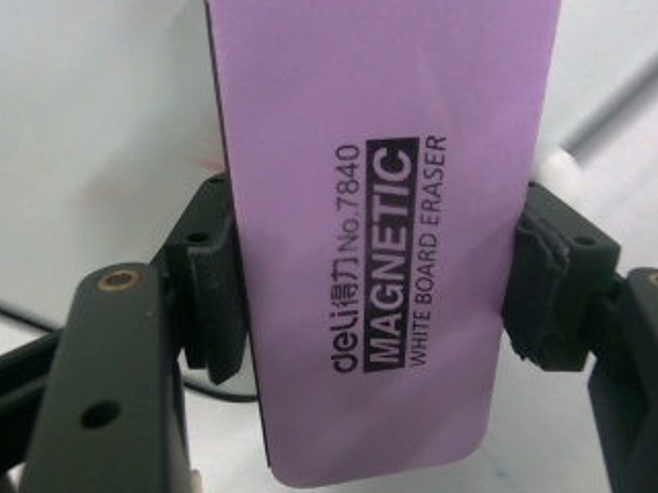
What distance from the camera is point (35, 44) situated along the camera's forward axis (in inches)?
6.90

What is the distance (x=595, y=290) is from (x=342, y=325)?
0.157 ft

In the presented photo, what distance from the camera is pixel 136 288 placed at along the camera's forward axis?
0.242 ft

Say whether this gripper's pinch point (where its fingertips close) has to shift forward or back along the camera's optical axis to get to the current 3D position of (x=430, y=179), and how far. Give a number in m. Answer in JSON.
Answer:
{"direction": "back", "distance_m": 0.026}

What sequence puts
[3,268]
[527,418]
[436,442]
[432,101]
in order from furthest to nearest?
[3,268]
[527,418]
[436,442]
[432,101]

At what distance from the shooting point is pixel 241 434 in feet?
0.57

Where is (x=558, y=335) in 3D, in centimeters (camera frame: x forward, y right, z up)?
(8.0, 4.2, -1.6)

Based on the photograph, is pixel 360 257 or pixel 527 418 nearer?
pixel 360 257

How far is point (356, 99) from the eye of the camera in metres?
0.08

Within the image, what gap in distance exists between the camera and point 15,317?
202mm

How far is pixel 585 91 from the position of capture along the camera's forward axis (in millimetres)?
155

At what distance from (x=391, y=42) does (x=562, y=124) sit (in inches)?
4.43

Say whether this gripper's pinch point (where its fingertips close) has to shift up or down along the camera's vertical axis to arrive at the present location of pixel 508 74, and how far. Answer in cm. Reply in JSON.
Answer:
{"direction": "up", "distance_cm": 2.4}

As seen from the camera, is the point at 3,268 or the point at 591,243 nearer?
the point at 591,243

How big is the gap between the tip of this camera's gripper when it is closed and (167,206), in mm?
111

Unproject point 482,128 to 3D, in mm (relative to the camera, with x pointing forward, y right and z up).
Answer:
(78, 27, 21)

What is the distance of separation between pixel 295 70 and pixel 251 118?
0.01 m

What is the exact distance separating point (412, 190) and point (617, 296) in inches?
1.58

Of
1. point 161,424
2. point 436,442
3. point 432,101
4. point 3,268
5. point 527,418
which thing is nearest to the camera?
point 161,424

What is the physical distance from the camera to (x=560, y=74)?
15.7 centimetres

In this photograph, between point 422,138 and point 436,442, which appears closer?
point 422,138

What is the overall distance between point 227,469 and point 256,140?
14.7 cm

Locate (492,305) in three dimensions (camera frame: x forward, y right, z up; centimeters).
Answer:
(9.3, 3.4, -1.2)

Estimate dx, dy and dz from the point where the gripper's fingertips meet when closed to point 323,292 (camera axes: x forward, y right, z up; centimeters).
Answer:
(-1.8, -0.8, -1.4)

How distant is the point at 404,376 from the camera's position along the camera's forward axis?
0.10 m

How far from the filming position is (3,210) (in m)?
0.20
